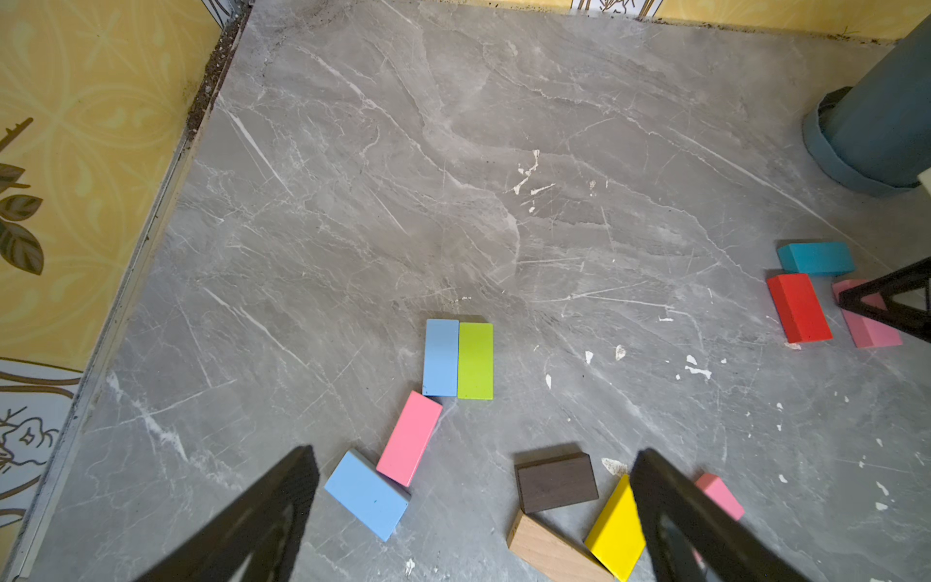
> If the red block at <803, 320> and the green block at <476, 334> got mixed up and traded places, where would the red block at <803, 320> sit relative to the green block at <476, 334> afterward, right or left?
Left.
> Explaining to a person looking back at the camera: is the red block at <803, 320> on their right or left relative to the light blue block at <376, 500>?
Left.
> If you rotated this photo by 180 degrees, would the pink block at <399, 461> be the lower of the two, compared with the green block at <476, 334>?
No.
